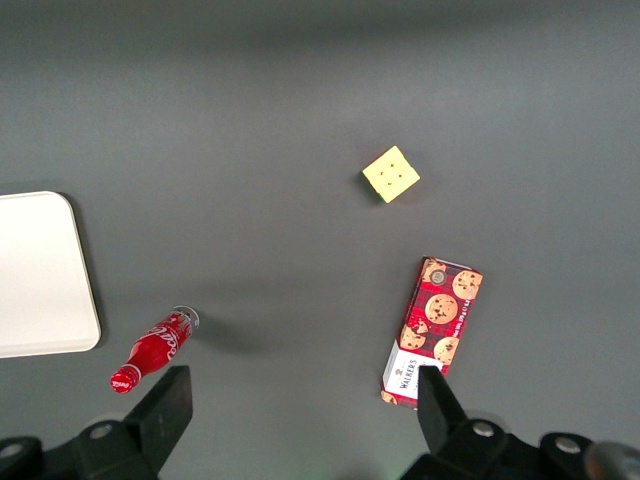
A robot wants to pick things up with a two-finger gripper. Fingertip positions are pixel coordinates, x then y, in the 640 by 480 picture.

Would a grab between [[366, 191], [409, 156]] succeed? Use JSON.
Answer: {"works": true}

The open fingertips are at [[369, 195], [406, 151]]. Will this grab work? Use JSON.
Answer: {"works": true}

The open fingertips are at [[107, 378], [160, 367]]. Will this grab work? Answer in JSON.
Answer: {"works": true}

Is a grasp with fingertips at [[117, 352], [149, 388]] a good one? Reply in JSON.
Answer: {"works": true}

